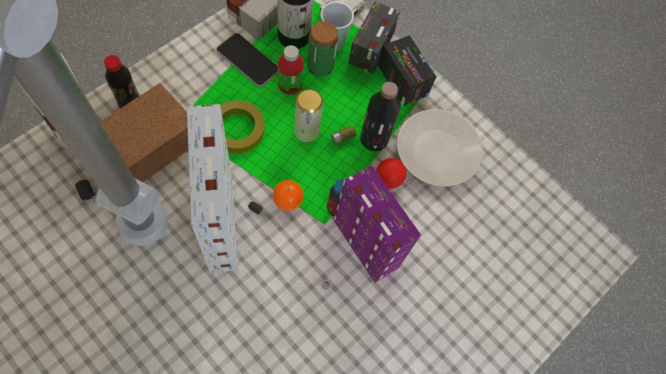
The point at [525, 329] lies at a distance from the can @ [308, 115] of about 59.7cm.
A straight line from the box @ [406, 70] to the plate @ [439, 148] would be 18.3cm long.
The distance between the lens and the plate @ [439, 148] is 131.5cm.
